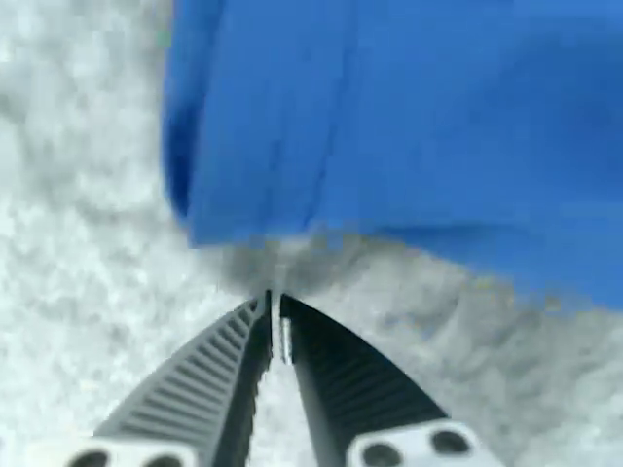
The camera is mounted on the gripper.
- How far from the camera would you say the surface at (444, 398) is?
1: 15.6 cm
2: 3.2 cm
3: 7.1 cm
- 1
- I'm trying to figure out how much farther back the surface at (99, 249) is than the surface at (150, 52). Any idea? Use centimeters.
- 2.5 cm
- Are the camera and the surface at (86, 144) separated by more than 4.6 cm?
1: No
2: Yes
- 2
